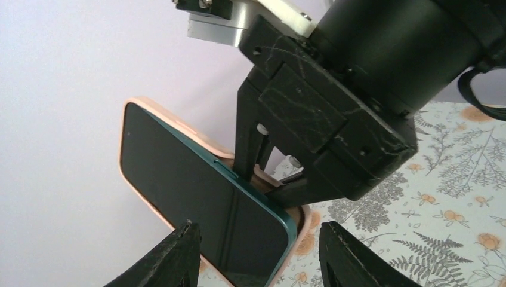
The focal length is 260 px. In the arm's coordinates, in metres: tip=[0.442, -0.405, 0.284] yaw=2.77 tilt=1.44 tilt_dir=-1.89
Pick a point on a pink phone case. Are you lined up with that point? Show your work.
Pink phone case: at (142, 101)
Where the gripper would land if lowered vertically: below the image
Gap right in the image: about -0.065 m
Gap up in the image: about 0.099 m
Image right, in the arm's axes = (cos(yaw), sin(yaw)) = (cos(2.77), sin(2.77)) = (-0.932, 0.363)
Image up, in the arm's axes = (-sin(yaw), cos(yaw)) = (-0.363, -0.932)
Move = gap right * image right + gap up * image up = -0.065 * (-0.932, 0.363) + 0.099 * (-0.363, -0.932) = (0.025, -0.116) m
Target = tip + move = (0.442, -0.405) + (0.025, -0.116) = (0.467, -0.521) m
Length of the move = sqrt(0.025^2 + (-0.116)^2) = 0.119 m
Lined up (within 0.02 m)? 0.119 >= 0.02, so no
